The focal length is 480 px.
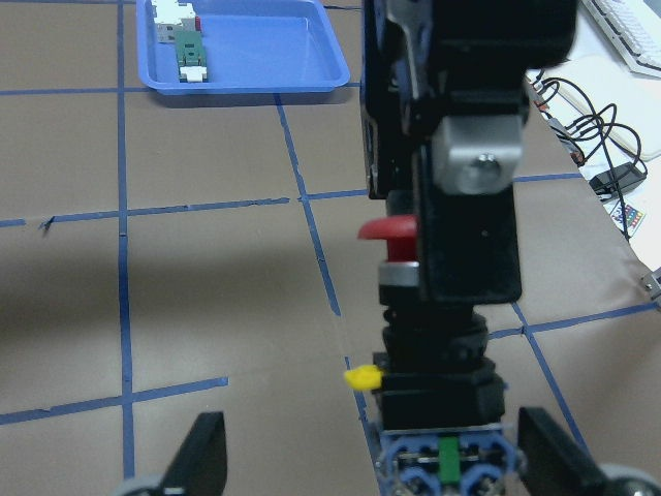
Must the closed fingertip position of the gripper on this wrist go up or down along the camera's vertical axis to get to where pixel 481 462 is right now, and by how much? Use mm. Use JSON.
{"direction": "down", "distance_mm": 21}

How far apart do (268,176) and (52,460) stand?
42.2cm

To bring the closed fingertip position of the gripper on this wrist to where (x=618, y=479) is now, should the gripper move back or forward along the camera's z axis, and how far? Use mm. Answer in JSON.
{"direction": "back", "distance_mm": 55}

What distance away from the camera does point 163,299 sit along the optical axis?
0.559 metres

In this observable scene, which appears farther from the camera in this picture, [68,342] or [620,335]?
[620,335]

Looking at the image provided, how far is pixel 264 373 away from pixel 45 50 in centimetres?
63.8

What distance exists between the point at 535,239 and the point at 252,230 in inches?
15.98

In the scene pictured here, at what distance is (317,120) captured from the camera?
2.522ft

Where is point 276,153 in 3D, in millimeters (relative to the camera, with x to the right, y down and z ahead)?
(-84, -141, 715)

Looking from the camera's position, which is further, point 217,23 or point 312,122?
point 217,23

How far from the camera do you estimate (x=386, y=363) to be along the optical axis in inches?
7.88

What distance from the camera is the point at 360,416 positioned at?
51.8 cm

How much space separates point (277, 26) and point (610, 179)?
66.9 cm

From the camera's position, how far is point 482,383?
0.175 metres

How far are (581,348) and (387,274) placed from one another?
1.809ft

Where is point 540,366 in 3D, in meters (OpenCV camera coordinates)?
(0.254, 0.144, 0.586)

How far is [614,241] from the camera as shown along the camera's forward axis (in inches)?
28.34

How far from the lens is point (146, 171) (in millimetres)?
658

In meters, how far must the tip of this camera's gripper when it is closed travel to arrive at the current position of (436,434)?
0.035

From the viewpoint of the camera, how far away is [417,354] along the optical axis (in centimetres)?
17.8

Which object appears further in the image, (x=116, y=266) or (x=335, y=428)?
(x=116, y=266)

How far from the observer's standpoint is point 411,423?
0.595ft

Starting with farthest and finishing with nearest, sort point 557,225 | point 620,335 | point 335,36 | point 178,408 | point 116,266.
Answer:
1. point 335,36
2. point 557,225
3. point 620,335
4. point 116,266
5. point 178,408

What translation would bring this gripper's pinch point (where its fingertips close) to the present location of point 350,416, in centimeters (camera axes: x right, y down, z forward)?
(0.8, 12.4, 35.7)

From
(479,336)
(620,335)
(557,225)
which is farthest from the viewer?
(557,225)

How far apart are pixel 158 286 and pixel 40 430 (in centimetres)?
18.4

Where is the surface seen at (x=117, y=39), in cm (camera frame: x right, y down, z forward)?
(-36.0, -34.8, 80.1)
